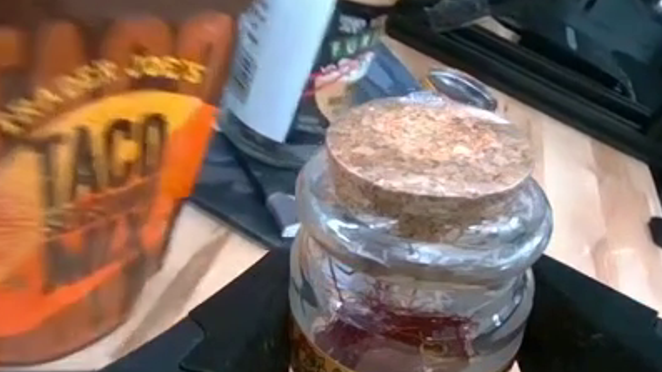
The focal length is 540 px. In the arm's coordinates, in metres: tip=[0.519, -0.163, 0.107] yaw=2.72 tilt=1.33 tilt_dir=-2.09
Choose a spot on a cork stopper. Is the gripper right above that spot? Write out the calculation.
Cork stopper: pixel (429, 159)
Spot straight below the gripper: (389, 277)
Error right in the picture ≈ -0.010 m (as if seen from straight overhead; perspective puts the point's pixel right of the landing spot)
Error up in the picture ≈ -0.009 m (as if seen from straight overhead; perspective puts the point's pixel above the landing spot)
Picture right, in the arm's axes = (cos(yaw), sin(yaw)) = (cos(2.72), sin(2.72)) = (-0.912, 0.409)
Picture up, in the arm's axes = (-sin(yaw), cos(yaw)) = (-0.409, -0.912)
Move = error right · picture right + error up · picture up = -0.010 · (-0.912, 0.409) + (-0.009) · (-0.409, -0.912) = (0.013, 0.004) m
Target = tip + move = (0.519, -0.163) + (0.013, 0.004) = (0.532, -0.159) m
Distance to move = √(0.013² + 0.004²) = 0.014 m
Lined up (within 0.02 m)? 0.014 < 0.02, so yes
